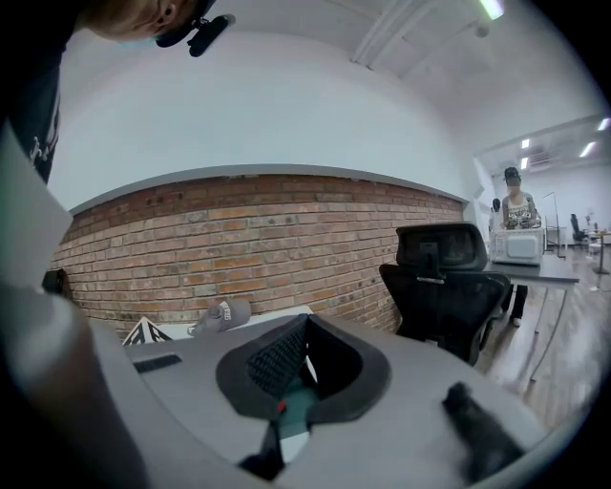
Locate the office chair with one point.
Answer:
(447, 277)

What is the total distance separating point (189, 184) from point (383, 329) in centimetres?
154.1

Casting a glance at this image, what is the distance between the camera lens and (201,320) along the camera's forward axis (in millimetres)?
473

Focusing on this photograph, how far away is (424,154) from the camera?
0.97 meters

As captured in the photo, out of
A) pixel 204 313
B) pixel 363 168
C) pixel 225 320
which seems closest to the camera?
pixel 225 320

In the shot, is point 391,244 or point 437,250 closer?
point 437,250

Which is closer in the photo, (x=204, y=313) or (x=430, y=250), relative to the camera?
(x=430, y=250)

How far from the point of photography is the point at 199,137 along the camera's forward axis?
18.29 inches

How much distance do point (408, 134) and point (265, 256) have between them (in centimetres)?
148.5

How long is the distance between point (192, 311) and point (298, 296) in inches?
21.66

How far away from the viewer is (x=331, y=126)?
66.7 cm

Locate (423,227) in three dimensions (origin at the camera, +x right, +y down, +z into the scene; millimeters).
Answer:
(372, -53, 389)

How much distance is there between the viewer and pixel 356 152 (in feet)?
2.32

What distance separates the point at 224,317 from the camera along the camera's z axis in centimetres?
48.6

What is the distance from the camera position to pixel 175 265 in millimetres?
546

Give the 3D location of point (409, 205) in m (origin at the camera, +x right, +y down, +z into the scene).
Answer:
(0.845, -0.322, 1.037)

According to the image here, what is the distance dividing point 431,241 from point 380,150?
2.369 ft

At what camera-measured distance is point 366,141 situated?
0.74 metres

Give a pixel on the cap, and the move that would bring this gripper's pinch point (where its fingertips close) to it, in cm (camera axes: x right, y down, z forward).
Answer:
(221,313), offset (-32.9, 21.9, 37.8)
